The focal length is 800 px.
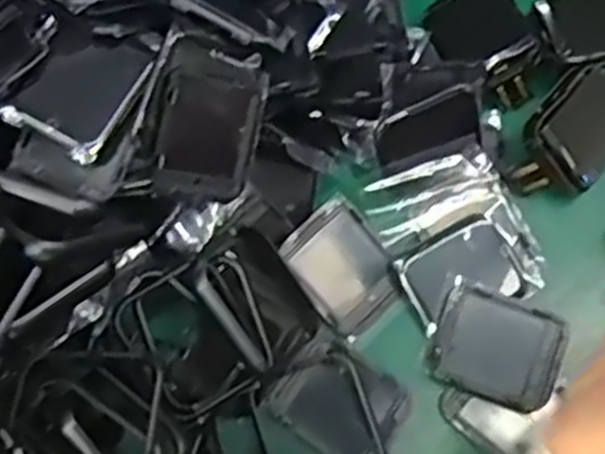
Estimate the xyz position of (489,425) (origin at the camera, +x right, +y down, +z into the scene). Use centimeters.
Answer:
(6.0, 6.4, 25.7)

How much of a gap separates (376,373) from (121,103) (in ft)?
0.397

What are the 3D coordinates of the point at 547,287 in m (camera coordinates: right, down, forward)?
(0.085, 0.021, 0.276)

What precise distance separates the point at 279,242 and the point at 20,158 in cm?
8.6

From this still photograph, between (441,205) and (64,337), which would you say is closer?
(64,337)

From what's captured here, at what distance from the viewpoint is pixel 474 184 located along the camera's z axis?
276 millimetres

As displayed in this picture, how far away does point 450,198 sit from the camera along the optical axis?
277mm

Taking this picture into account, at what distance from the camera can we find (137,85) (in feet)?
0.785

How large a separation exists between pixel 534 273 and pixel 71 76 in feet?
0.541

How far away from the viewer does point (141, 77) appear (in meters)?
0.240

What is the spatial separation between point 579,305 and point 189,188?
138 millimetres

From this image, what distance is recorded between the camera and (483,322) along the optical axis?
10.47 inches

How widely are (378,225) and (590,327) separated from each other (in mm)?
79

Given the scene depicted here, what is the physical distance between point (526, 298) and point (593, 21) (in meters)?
0.116

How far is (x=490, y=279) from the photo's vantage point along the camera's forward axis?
0.894 feet

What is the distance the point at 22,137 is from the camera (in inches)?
9.46

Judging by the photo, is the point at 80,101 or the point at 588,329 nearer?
the point at 80,101

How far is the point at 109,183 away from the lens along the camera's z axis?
24.6 centimetres

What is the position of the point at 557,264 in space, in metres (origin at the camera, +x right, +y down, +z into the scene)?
(0.089, 0.013, 0.279)

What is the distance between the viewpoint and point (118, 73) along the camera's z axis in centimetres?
24.0

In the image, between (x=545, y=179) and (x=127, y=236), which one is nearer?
(x=127, y=236)
